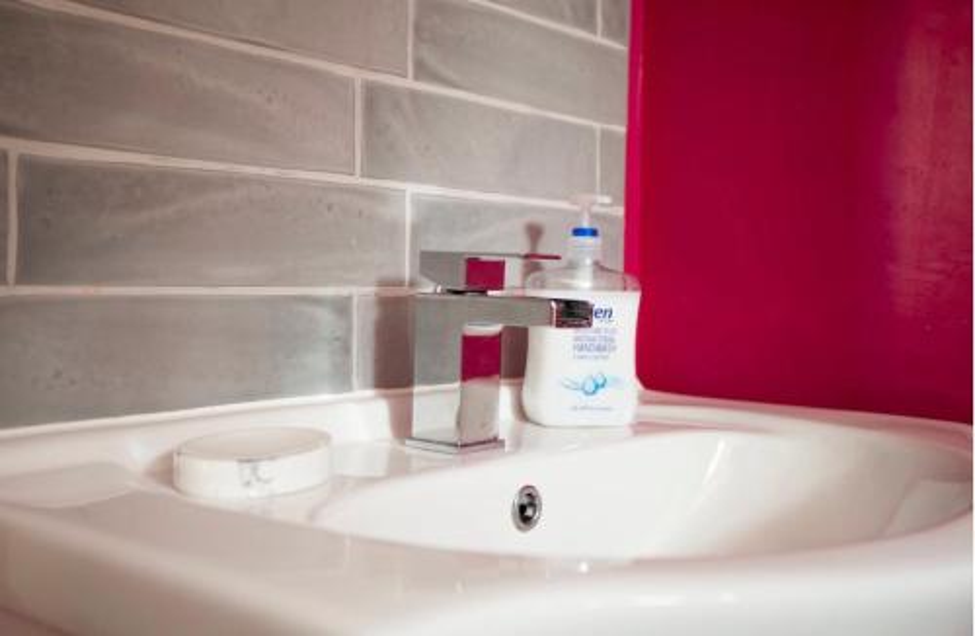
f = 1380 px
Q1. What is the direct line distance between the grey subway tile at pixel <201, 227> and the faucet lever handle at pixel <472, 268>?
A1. 0.193 m

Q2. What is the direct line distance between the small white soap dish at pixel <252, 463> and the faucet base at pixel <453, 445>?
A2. 0.186 m

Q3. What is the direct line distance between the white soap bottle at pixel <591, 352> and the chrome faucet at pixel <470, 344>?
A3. 0.115 m

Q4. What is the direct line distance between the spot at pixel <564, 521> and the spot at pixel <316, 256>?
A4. 0.257 m

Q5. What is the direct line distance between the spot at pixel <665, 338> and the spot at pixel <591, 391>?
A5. 0.211 m

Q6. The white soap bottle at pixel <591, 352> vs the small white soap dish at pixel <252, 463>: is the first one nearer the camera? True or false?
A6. False

